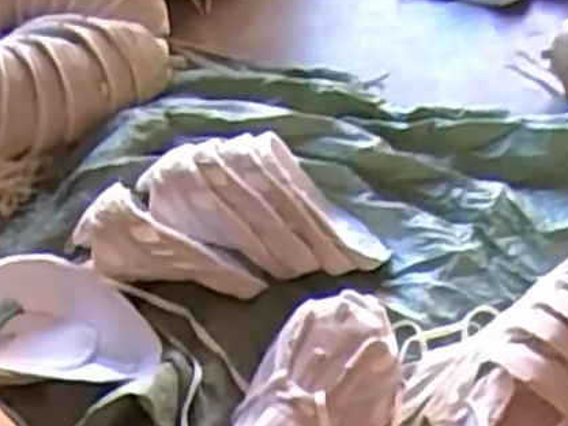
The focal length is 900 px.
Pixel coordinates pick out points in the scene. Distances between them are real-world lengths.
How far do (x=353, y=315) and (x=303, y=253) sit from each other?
0.143m

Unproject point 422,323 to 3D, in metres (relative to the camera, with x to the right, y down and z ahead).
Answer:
(0.159, 0.125, 1.018)

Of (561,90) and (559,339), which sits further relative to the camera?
(561,90)

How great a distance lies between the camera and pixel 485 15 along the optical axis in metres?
1.452

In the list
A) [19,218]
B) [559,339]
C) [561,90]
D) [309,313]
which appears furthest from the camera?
[561,90]

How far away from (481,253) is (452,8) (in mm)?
553

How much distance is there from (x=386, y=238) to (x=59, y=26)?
502mm

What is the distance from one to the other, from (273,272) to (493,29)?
0.633 meters

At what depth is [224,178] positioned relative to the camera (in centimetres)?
102.3

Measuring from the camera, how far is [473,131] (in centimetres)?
119.2

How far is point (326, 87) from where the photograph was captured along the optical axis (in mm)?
1247

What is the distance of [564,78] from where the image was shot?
1.266 meters

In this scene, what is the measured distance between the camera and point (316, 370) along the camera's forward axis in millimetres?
913

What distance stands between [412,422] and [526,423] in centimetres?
13.3

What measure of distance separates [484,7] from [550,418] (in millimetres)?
813

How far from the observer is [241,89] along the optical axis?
124.8 centimetres

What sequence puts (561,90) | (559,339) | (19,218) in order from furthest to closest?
(561,90), (19,218), (559,339)

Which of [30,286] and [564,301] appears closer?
[564,301]

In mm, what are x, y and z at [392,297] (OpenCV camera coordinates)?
(128, 98, 1046)

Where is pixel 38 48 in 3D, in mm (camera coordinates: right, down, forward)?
(-302, -206, 1149)

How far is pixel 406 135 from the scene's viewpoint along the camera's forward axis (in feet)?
3.935

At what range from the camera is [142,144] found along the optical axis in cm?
114.6

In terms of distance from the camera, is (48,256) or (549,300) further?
(48,256)
